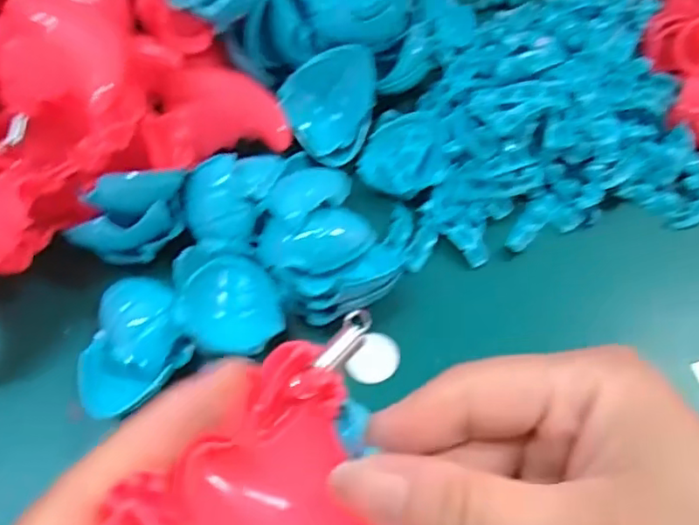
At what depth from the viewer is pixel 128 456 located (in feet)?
0.44

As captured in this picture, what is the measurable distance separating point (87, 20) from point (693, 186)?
26.2cm

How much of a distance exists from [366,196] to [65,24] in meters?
0.14

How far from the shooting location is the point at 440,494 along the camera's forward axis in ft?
0.45

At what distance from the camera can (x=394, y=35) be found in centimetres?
28.7

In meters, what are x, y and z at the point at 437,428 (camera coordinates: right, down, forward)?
(0.022, 0.042, 0.155)

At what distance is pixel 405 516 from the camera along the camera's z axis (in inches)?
5.41

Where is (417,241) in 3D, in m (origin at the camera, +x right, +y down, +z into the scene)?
(0.029, -0.009, 0.264)

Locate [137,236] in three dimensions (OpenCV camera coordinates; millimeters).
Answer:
(-85, -10, 243)

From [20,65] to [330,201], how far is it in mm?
125

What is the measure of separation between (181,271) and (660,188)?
0.21 metres

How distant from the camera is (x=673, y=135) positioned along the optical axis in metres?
0.28

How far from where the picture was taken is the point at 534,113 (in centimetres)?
26.2

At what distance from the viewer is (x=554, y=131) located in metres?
0.27

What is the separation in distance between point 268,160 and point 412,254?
0.244 feet

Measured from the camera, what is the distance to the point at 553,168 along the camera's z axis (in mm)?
276

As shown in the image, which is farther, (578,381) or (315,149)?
(315,149)

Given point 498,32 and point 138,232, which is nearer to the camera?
point 138,232

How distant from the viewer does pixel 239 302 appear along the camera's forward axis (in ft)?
0.79

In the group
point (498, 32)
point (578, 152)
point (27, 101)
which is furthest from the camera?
point (498, 32)

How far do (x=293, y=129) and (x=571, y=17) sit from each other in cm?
14.4

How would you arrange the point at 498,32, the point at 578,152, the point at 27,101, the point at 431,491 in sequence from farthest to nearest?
the point at 498,32
the point at 578,152
the point at 27,101
the point at 431,491

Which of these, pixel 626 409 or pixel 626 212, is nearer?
pixel 626 409
